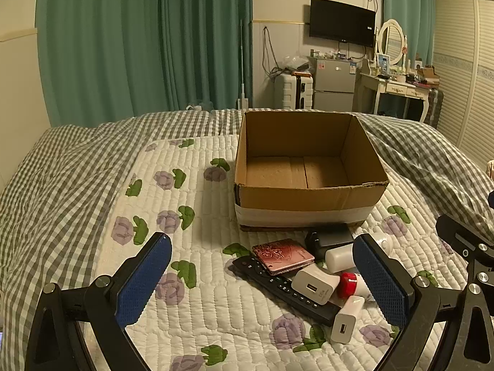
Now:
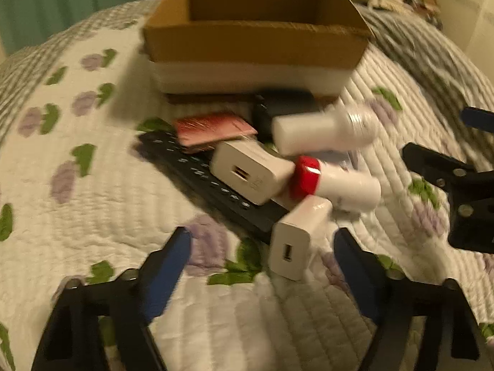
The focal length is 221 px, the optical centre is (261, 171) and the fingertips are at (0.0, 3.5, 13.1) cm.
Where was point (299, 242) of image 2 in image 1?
[350, 322]
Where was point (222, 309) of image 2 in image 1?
[309, 363]
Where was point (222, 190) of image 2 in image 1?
[300, 298]
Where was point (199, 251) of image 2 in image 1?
[286, 335]
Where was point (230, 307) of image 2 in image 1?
[313, 361]
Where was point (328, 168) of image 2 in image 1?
[361, 278]
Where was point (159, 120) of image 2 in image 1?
[239, 245]
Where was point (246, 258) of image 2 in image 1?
[316, 335]
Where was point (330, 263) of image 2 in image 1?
[365, 332]
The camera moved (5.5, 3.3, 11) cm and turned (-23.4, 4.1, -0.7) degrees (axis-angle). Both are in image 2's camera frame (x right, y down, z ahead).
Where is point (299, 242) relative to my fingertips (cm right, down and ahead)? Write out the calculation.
In image 1: (350, 322)
Lens distortion: too large to triangulate
Depth ≈ 12.6 cm
Right of the camera ≈ 2.3 cm
Down from the camera ≈ 4.2 cm
From the fingertips = (right, down, depth) - fingertips = (2.3, 4.2, 12.6) - (0.0, 3.5, 13.1) = (2.3, 0.7, -0.5) cm
Between the fingers? maybe
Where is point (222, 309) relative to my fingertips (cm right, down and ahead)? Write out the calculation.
In image 1: (309, 363)
Lens distortion: too large to triangulate
Depth ≈ 11.3 cm
Right of the camera ≈ -2.3 cm
Down from the camera ≈ 8.3 cm
From the fingertips = (right, down, depth) - fingertips = (-2.3, 8.3, 11.3) - (0.0, 3.5, 13.1) = (-2.3, 4.8, -1.8) cm
Between the fingers? no
